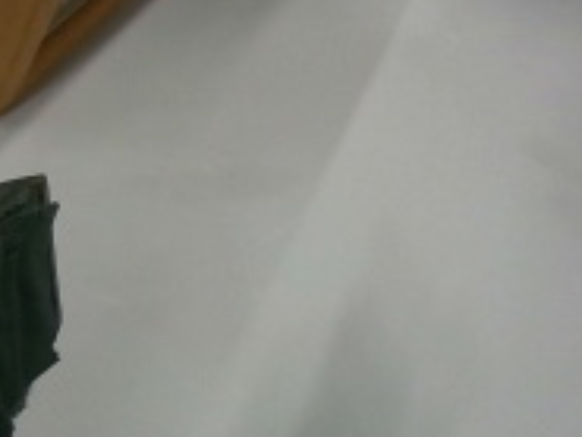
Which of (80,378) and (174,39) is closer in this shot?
(80,378)

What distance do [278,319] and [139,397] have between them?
0.134ft

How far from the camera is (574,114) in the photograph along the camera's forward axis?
262mm

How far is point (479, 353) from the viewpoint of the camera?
185 mm

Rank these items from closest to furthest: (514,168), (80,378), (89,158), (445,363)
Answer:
(80,378) < (445,363) < (89,158) < (514,168)

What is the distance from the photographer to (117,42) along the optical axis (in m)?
0.240

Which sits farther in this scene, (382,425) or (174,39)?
(174,39)

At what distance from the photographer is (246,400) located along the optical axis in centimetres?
16.4

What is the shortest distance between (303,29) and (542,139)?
0.099 meters

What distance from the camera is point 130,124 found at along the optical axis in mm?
215

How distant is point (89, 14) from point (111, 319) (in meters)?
0.115

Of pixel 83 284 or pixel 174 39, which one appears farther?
pixel 174 39

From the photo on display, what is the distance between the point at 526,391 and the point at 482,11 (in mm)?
183

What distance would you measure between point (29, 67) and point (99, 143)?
0.103ft

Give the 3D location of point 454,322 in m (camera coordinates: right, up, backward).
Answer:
(0.045, -0.028, -0.190)

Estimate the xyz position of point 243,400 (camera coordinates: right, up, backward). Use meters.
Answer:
(-0.011, -0.043, -0.164)

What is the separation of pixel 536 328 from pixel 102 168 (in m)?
0.133

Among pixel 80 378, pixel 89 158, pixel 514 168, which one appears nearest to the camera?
pixel 80 378

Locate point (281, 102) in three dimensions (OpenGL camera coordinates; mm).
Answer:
(-3, 40, -235)

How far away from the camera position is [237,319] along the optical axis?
17.8 cm

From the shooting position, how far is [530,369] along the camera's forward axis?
18.5cm

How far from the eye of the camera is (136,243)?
0.187m

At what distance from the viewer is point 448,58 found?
27.1cm
